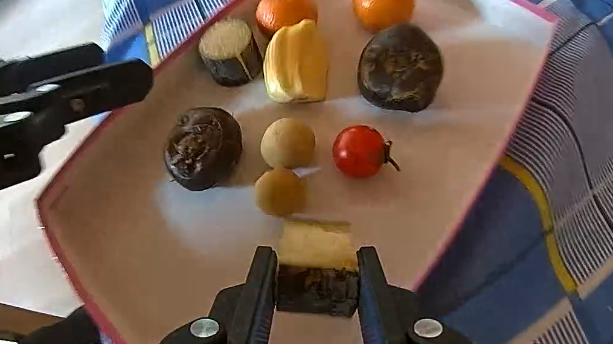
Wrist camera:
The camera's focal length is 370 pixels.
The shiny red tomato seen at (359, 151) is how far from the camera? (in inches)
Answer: Approximately 6.7 in
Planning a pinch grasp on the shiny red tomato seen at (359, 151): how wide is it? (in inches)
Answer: Approximately 1.1 in
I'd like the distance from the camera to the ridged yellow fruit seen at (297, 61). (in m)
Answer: Approximately 0.199 m
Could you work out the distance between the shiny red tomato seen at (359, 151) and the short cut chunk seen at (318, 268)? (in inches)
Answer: Approximately 2.9 in
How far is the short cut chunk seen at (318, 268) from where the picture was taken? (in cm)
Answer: Approximately 11.0 cm
